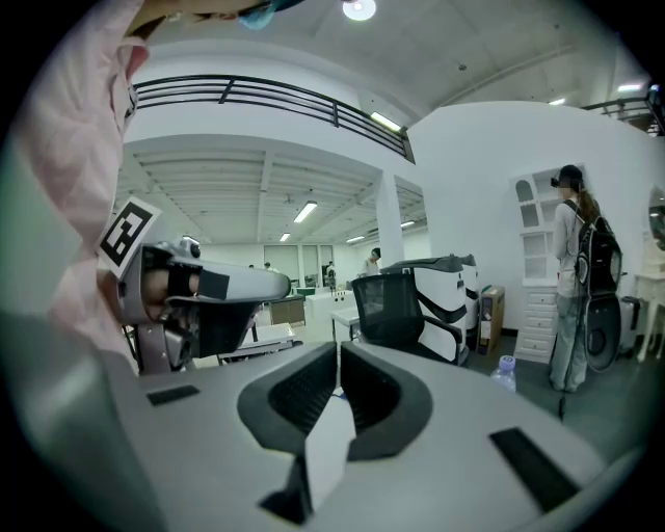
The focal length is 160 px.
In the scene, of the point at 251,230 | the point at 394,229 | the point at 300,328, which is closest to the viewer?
the point at 394,229

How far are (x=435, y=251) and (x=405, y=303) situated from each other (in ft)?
5.369

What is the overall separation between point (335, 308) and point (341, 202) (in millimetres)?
2683

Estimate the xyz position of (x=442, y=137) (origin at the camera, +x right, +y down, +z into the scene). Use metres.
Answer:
(1.638, -2.025, 1.823)

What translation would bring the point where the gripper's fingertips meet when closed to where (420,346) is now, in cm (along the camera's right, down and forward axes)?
(57.8, 53.5, 85.6)

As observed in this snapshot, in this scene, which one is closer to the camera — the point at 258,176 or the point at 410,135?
the point at 258,176

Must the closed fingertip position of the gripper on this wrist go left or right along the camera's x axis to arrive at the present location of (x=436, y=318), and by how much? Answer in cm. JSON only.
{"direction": "right", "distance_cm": 71.0}

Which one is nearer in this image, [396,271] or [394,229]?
[396,271]

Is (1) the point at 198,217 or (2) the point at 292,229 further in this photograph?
(2) the point at 292,229

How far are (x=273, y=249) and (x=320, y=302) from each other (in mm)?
2855

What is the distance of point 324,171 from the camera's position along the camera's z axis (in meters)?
2.267

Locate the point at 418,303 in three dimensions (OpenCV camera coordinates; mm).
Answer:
(564, 289, 1038)

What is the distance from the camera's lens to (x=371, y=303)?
1020mm

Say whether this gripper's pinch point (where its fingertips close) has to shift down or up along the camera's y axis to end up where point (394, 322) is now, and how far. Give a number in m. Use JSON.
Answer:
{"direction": "down", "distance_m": 0.345}

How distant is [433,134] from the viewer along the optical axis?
193.4 cm

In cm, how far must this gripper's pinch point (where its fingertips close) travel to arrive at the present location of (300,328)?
358.9

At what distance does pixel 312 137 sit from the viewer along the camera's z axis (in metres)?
1.442

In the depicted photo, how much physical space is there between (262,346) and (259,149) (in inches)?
75.92

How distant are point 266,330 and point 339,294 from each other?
297.7cm

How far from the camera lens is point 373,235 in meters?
5.241

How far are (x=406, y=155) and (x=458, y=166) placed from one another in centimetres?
118.7

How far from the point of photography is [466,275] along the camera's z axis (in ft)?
4.474

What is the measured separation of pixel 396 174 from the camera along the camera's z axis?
6.723ft

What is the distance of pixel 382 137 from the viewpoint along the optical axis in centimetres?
227.0

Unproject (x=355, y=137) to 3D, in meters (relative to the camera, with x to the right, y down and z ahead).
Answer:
(0.214, -1.689, 1.751)

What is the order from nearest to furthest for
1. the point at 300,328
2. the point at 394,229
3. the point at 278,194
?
the point at 394,229, the point at 278,194, the point at 300,328

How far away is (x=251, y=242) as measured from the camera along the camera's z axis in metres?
5.309
